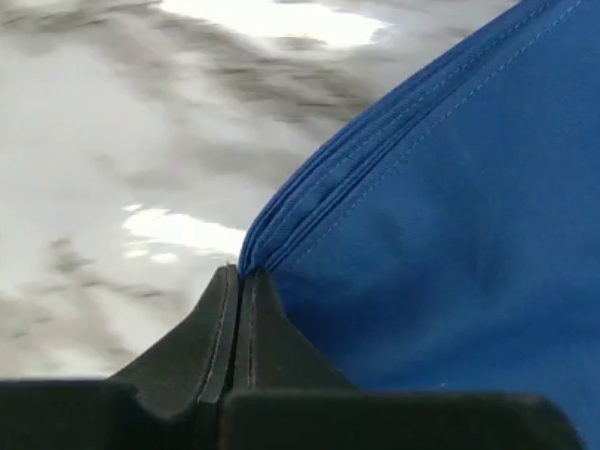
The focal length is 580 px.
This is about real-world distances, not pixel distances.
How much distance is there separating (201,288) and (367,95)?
95mm

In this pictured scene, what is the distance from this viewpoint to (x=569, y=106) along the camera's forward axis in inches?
6.99

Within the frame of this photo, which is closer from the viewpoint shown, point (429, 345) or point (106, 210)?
point (429, 345)

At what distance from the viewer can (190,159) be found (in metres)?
0.211

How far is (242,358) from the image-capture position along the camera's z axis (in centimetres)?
8.9

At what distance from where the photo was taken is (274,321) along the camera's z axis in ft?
0.347

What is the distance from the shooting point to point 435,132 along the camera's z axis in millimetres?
176

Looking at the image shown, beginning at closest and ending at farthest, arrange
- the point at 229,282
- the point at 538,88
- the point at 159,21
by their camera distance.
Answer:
1. the point at 229,282
2. the point at 538,88
3. the point at 159,21

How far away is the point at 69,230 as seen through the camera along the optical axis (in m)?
0.223

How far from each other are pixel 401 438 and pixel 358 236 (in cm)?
14.5

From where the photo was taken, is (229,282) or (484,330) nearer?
(229,282)

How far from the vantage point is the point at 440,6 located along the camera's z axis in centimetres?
18.9

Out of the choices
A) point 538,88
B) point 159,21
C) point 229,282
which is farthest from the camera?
point 159,21

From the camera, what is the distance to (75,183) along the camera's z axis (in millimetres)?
218

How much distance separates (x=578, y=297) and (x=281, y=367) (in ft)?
0.460

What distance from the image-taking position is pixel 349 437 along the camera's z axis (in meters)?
0.032

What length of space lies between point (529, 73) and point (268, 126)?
86 mm

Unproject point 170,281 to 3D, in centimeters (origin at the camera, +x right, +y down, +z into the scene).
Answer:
(-5.0, 2.2, 22.3)

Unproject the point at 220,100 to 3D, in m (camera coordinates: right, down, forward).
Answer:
(-0.028, -0.044, 0.204)

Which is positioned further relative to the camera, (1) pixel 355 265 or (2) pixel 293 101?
(2) pixel 293 101

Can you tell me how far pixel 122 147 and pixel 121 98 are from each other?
18 mm

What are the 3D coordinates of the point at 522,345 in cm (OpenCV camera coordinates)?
(7.3, 3.9, 19.5)

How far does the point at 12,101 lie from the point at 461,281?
174mm
